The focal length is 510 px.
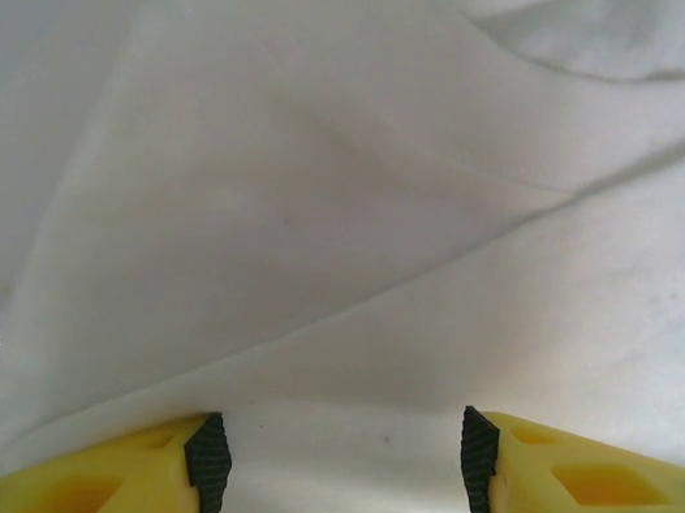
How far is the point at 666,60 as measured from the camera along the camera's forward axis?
0.10 m

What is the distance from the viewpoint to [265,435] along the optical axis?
101mm

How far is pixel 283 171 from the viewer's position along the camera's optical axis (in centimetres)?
9.1

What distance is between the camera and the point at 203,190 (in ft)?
0.29

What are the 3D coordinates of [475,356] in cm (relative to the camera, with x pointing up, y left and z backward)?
(-2.0, -2.7, -10.5)

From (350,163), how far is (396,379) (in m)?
0.04

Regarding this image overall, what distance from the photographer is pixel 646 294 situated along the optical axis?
0.362 feet

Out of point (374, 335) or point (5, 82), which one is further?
point (374, 335)

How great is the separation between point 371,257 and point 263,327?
2.4 cm

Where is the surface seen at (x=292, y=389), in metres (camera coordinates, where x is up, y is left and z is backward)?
(-0.026, 0.010, -0.100)

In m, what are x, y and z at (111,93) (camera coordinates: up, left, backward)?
(0.026, 0.037, -0.080)

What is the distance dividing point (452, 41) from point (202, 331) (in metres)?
0.07

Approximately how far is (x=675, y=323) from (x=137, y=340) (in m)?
0.11

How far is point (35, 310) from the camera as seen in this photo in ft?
0.28

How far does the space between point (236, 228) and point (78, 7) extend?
4.2cm

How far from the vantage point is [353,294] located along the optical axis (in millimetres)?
99

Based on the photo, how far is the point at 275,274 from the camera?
95 mm

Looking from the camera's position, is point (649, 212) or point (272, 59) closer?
point (272, 59)

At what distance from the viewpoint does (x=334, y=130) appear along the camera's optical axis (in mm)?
91

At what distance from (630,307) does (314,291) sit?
0.07m
